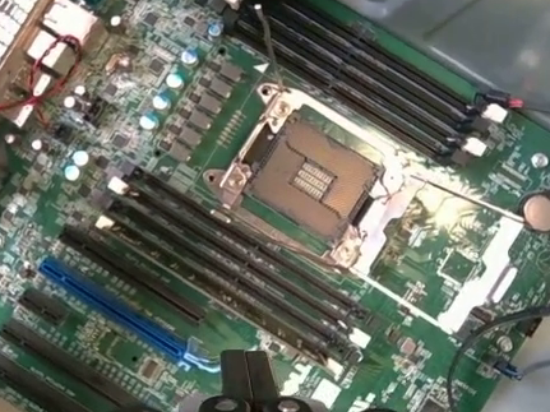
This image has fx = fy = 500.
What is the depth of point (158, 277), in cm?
27.8
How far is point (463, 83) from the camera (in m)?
0.28
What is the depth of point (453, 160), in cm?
25.8
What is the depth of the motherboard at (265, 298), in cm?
27.3
